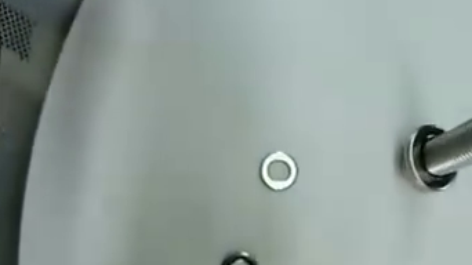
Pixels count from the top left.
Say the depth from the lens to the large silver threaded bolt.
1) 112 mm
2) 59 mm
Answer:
1) 112 mm
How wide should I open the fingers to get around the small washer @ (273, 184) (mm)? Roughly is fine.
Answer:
19 mm
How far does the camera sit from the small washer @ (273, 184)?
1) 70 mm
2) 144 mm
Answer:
2) 144 mm
